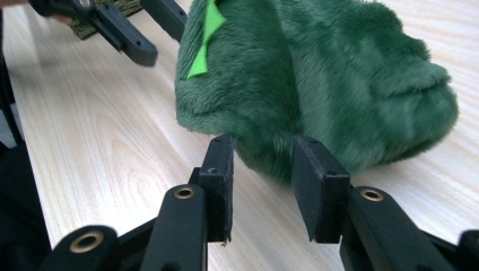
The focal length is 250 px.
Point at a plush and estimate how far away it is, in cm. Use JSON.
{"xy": [315, 79], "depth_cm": 13.8}
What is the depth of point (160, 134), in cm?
20.7
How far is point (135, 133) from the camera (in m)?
0.213
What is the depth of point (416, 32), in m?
0.222
